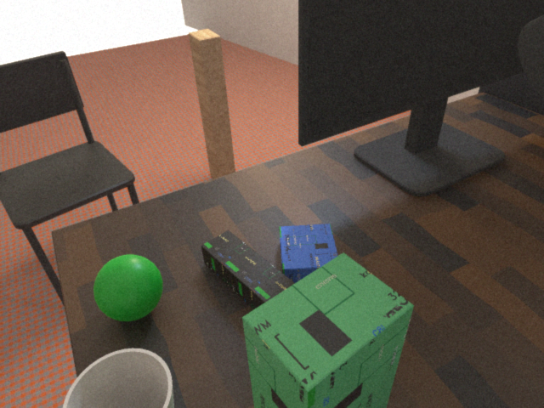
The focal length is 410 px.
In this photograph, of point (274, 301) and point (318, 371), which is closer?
point (318, 371)

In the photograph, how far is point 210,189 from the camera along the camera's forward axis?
0.675m

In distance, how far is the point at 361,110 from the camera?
579 mm

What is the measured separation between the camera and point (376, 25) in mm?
514

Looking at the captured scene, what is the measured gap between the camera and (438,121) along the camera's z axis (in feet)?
2.300

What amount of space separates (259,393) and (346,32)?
410 mm

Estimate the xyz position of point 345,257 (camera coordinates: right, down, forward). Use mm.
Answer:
(54, 39, 299)

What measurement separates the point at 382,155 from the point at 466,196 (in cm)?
15.6

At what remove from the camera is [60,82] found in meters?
1.618

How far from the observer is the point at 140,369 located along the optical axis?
1.154ft

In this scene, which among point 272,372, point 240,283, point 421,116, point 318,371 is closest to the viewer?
point 318,371

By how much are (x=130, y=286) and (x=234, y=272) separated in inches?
4.55

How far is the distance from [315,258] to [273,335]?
25.4 cm

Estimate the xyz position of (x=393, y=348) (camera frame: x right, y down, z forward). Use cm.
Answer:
(8.4, 9.9, 28.2)

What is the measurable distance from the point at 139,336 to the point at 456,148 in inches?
23.55

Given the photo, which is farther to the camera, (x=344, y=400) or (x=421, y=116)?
(x=421, y=116)

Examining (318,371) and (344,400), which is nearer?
(318,371)

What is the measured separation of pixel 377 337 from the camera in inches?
9.86

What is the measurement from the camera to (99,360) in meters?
0.336

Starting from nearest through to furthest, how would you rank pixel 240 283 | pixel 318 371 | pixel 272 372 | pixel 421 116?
1. pixel 318 371
2. pixel 272 372
3. pixel 240 283
4. pixel 421 116

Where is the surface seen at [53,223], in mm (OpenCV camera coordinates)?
(-1118, 102, 2096)

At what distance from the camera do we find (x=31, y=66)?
5.015 feet

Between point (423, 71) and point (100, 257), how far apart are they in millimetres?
530
